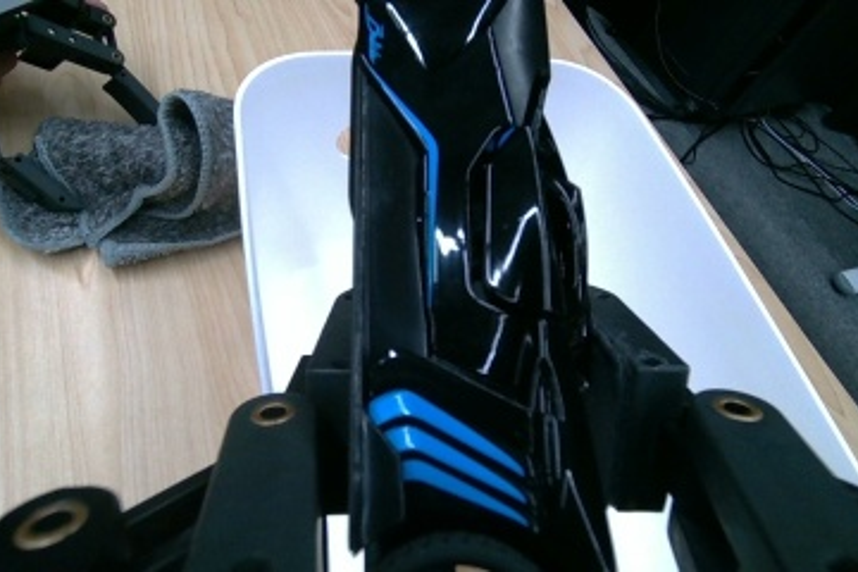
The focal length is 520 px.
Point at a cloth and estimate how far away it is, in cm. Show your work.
Pixel: (148, 172)
Opposite edges: (105, 121), (136, 261)
Size in the image = √((136 - 105)² + (261 - 121)²) = 143 px
True size ≈ 8.2 cm
Distance from the camera = focal length × true size / size in the image = 520 × 8.2 / 143 = 29.8 cm
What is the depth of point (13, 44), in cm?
28.4
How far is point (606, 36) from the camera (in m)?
1.779
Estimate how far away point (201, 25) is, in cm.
41.0
